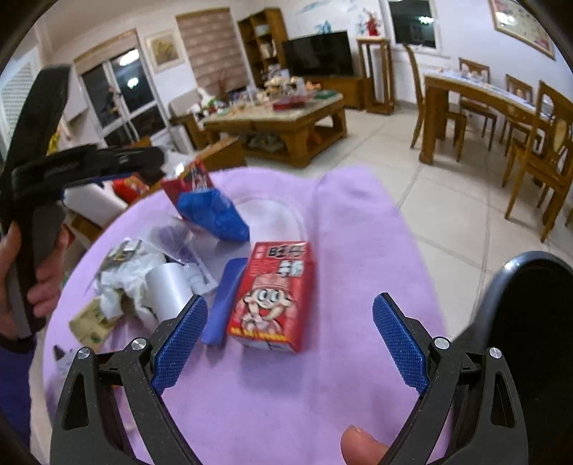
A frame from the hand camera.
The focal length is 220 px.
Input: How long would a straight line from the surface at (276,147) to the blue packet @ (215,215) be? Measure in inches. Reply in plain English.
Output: roughly 71.8 in
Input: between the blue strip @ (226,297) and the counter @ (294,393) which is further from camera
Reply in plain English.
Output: The blue strip is further.
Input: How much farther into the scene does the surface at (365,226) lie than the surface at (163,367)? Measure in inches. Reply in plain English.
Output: That's about 7.0 in.
